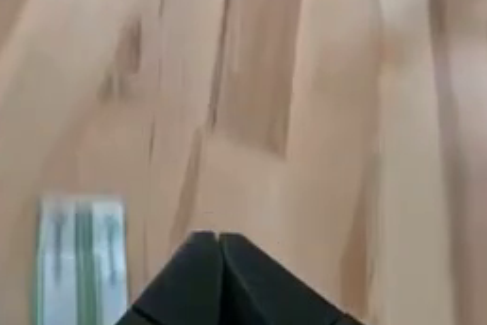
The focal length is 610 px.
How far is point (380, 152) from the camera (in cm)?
29.9
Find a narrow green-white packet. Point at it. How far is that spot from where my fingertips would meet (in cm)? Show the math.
Where the fingertips would meet: at (217, 272), depth ≈ 11.0 cm
Narrow green-white packet: at (83, 237), depth ≈ 22.2 cm
Ahead = object depth - fingertip depth = 22.2 - 11.0 = 11.2 cm
Right of the fingertips ≈ -3.8 cm
Down from the fingertips ≈ 0.7 cm
Total distance = √(ahead² + right² + down²) = √(11.2² + (-3.8)² + 0.7²) = 11.8 cm
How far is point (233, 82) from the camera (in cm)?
29.0
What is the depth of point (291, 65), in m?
0.310
